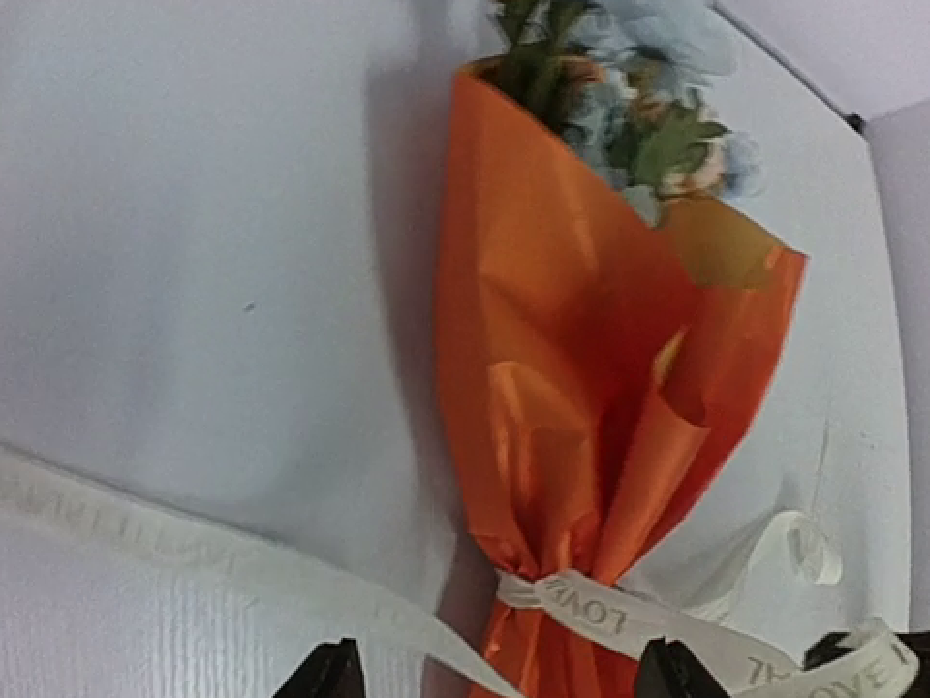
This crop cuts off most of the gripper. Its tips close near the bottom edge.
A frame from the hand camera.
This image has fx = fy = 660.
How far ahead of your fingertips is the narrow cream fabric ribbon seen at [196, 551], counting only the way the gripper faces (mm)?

106

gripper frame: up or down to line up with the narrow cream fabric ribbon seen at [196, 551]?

down

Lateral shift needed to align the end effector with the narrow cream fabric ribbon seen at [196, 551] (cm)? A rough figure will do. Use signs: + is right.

-12

